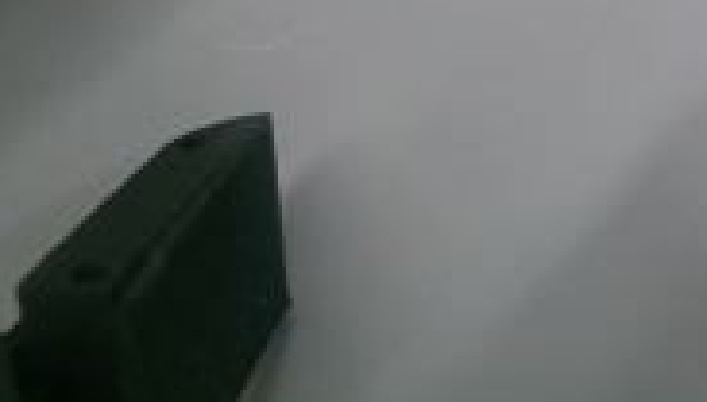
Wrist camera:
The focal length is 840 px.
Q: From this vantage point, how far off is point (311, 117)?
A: approx. 12.0 cm
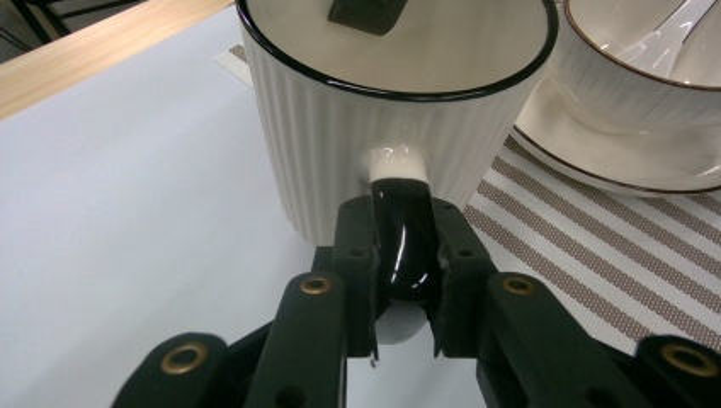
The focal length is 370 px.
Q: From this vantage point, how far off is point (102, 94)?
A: approx. 26.9 cm
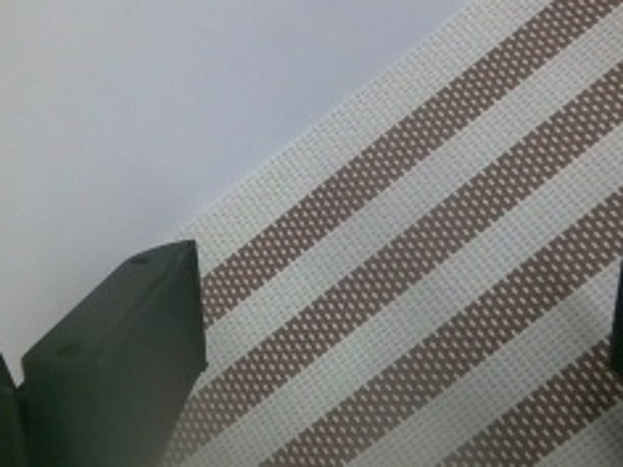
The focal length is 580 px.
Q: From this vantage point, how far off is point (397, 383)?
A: approx. 12.8 cm
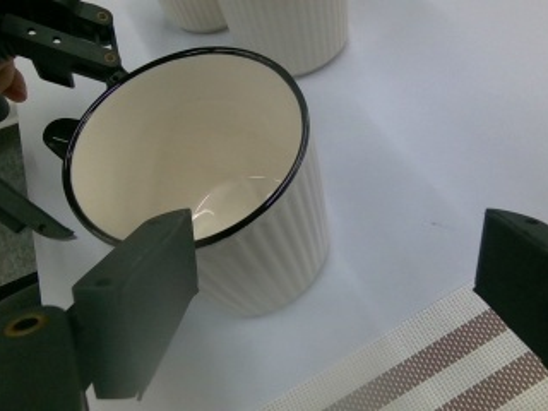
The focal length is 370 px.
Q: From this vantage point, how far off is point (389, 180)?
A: approx. 21.3 cm
